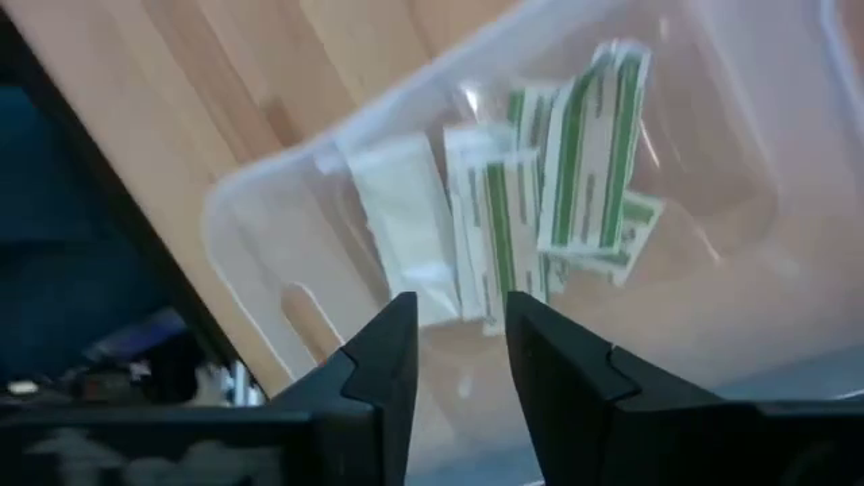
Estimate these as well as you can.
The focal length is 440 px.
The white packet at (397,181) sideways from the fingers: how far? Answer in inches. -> 1.0in left
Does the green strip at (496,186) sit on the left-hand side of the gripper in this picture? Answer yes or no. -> No
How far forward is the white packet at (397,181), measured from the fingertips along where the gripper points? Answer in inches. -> 4.0in
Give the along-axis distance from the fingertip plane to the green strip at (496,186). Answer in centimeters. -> 8.5cm
